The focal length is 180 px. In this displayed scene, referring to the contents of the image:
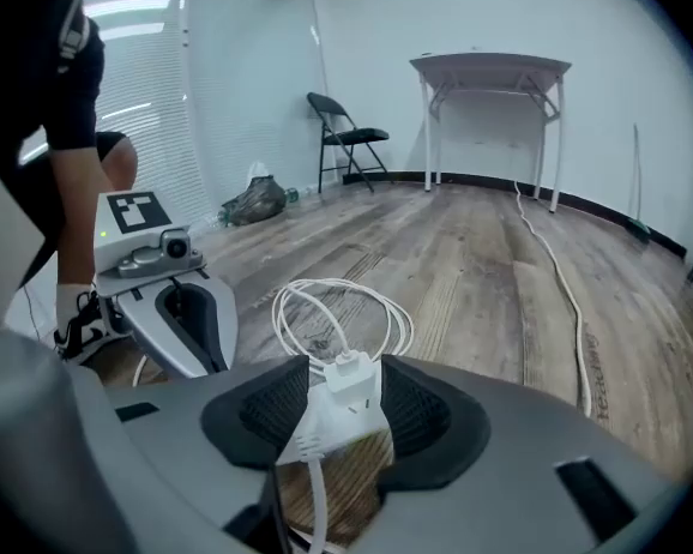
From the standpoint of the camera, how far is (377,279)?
1.130ft

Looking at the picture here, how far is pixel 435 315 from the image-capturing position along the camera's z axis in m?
0.26

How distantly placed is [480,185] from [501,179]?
17.6 centimetres

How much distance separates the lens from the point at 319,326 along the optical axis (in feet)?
0.87

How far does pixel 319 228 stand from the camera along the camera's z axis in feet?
2.03

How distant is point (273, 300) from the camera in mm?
323

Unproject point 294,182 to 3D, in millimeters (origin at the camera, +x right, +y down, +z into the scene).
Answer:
(-394, -710, 1238)

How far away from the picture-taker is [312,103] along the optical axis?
0.94 meters

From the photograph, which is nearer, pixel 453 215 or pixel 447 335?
pixel 447 335

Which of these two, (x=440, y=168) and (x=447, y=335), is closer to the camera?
(x=447, y=335)

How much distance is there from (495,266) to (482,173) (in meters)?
1.30

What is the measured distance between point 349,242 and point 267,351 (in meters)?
0.35

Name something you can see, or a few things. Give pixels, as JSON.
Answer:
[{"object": "strip", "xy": [329, 432]}, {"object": "long cord", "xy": [579, 348]}, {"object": "charger", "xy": [354, 375]}]

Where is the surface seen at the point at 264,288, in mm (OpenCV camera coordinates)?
(-171, 25, 359)

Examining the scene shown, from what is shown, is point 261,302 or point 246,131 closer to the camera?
point 261,302

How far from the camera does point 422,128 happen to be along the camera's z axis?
45.36 inches

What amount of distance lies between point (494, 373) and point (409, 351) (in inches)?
4.27

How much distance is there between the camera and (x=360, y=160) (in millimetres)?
1594
